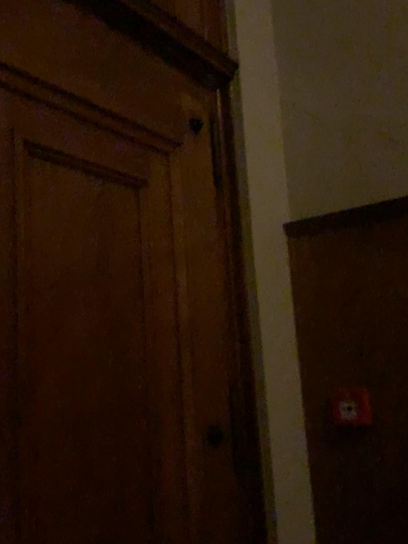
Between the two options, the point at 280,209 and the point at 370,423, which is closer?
the point at 370,423

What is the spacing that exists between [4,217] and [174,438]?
0.83 metres

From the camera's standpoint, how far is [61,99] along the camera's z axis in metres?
1.48

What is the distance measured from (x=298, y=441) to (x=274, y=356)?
14.2 inches

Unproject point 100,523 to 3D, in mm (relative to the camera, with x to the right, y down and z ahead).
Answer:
(-265, 644, 1416)

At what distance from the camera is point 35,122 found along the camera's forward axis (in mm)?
1404

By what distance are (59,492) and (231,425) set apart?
0.75 meters

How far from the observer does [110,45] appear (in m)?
1.72

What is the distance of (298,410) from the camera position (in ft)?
7.19

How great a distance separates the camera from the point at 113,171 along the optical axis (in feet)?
5.33

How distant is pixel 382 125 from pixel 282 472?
4.60 ft

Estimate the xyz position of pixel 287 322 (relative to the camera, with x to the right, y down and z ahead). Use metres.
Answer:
(0.34, 0.21, 2.22)

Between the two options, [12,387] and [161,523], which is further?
[161,523]

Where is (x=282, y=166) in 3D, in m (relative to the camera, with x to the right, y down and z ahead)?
(0.34, -0.46, 2.37)

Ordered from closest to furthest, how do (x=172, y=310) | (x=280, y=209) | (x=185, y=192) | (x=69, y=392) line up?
(x=69, y=392) < (x=172, y=310) < (x=185, y=192) < (x=280, y=209)

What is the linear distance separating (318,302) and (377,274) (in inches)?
10.5

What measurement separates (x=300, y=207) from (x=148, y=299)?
0.96 m

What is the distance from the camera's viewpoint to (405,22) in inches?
84.7

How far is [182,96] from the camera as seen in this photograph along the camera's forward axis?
197 cm

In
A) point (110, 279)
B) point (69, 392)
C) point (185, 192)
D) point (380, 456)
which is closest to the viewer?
point (69, 392)

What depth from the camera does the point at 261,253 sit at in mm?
2125

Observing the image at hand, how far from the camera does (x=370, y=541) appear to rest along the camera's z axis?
6.64ft

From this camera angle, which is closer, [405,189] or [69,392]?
[69,392]
